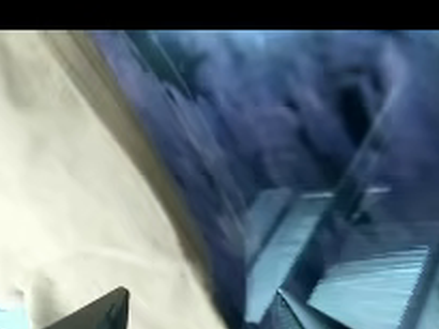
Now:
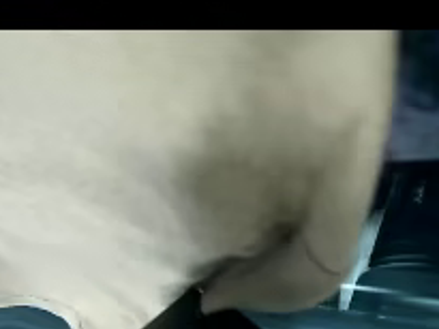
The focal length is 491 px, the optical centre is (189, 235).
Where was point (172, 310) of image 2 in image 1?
on the gripper
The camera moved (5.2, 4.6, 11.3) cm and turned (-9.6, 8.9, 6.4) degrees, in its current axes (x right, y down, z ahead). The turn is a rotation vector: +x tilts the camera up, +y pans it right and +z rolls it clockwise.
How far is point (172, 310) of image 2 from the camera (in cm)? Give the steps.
In image 1: it moves with the camera, so can't triangulate
Estimated depth ≈ 16.7 cm
